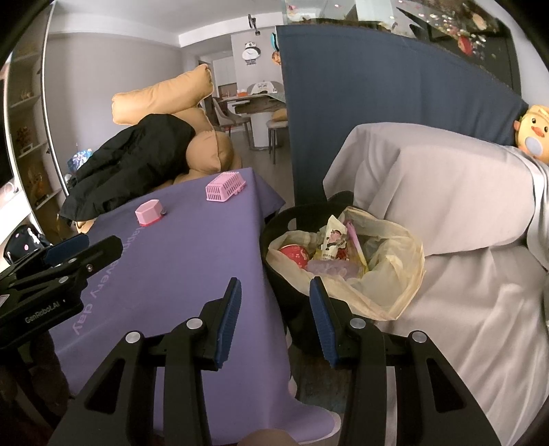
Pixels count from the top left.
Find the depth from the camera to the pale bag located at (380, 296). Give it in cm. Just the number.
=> 22.7
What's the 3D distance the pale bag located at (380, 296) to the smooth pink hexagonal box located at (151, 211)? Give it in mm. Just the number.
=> 446
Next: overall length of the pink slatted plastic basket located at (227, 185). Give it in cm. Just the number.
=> 9.0
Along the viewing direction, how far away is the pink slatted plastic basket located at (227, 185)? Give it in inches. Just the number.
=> 16.7
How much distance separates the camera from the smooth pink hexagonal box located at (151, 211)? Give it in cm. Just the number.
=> 40.0
